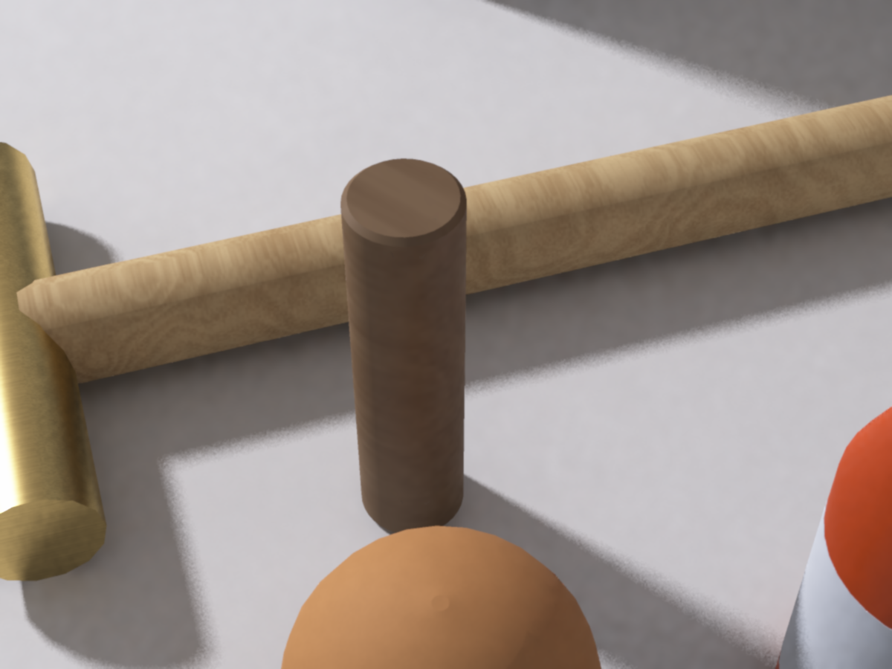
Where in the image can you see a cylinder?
[407,338]

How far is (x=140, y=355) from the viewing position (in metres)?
0.348

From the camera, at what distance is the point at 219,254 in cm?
35.1

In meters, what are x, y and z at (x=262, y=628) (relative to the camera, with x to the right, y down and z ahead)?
(-0.037, 0.059, 0.317)

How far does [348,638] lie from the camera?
0.841 ft

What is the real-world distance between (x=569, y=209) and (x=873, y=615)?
0.466ft

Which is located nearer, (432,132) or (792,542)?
(792,542)

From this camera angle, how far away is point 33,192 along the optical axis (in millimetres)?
376

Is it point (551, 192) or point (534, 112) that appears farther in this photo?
point (534, 112)

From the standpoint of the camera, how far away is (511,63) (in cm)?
43.5

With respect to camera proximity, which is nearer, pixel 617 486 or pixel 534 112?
pixel 617 486

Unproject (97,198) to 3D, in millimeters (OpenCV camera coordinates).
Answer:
(-89, -35, 400)

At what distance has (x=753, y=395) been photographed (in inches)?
14.06

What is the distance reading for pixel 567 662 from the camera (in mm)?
259

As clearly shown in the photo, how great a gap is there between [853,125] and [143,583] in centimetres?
19.8

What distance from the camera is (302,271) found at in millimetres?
351

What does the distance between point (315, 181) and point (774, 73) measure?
0.430ft

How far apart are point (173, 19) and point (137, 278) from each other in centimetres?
12.8
